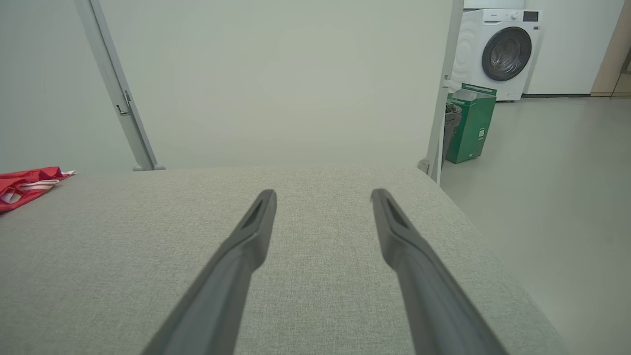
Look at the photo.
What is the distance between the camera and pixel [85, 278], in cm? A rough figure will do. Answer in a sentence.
The distance between the lens and pixel [85, 278] is 25 cm.
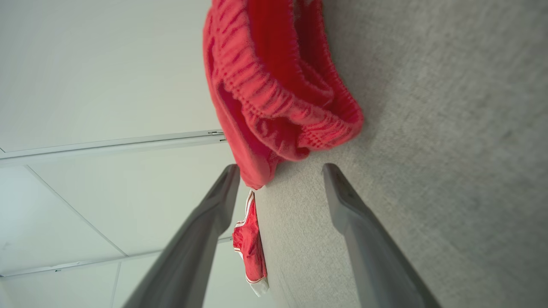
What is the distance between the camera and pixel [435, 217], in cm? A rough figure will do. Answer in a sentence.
The distance between the lens and pixel [435, 217] is 8 cm.
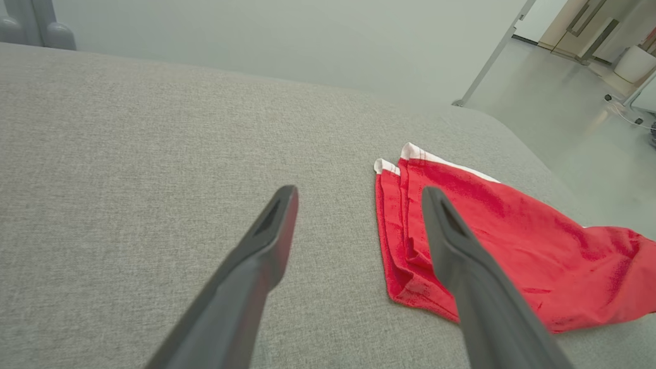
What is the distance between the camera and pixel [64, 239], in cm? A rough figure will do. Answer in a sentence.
The distance between the lens and pixel [64, 239] is 18 cm.
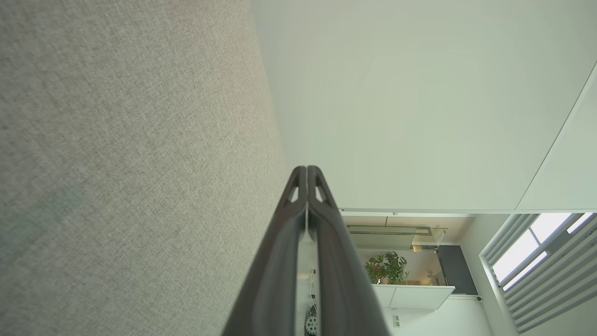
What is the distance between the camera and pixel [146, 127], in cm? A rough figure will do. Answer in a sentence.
The distance between the lens and pixel [146, 127] is 14 cm.
